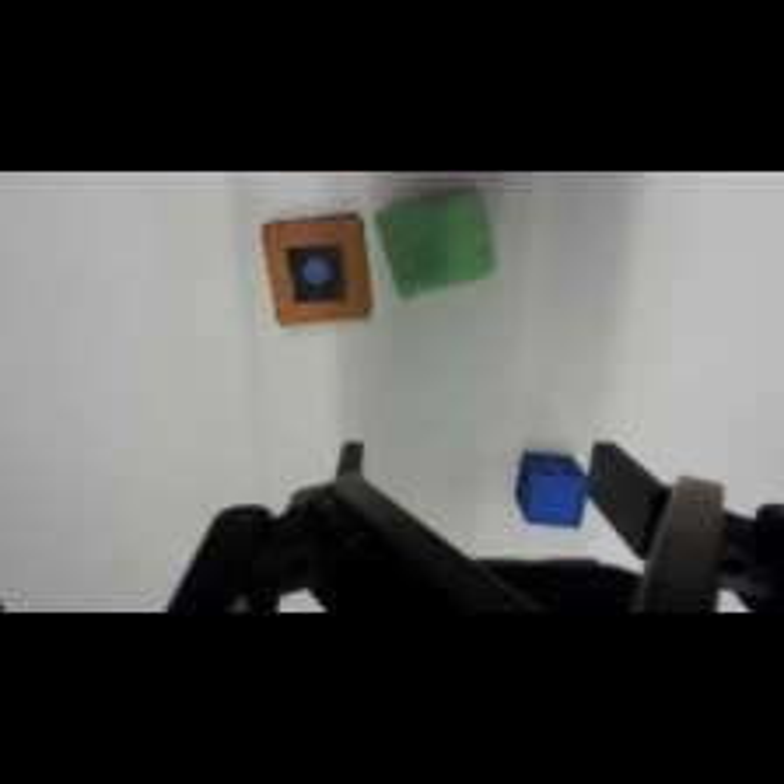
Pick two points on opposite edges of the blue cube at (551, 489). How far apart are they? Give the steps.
True size ≈ 7.7 cm
Opposite edges: (551, 453), (551, 526)
Size in the image = 526 - 453 = 73 px
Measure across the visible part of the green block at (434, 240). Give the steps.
True size ≈ 9.6 cm
Opposite edges: (387, 254), (488, 226)
Size in the image = √((488 - 387)² + (254 - 226)²) = 105 px
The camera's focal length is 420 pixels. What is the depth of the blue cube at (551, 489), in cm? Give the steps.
Distance = focal length · true size / size in the image = 420 · 7.7 / 73 = 44.3 cm
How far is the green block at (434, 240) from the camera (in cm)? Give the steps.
Distance = focal length · true size / size in the image = 420 · 9.6 / 105 = 38.4 cm
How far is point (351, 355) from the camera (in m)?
0.443
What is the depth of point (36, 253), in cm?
42.0
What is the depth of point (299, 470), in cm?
48.0
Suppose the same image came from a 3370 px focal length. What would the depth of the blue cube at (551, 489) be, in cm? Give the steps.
Distance = focal length · true size / size in the image = 3370 · 7.7 / 73 = 355.5 cm
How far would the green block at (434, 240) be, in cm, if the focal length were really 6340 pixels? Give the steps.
Distance = focal length · true size / size in the image = 6340 · 9.6 / 105 = 579.7 cm
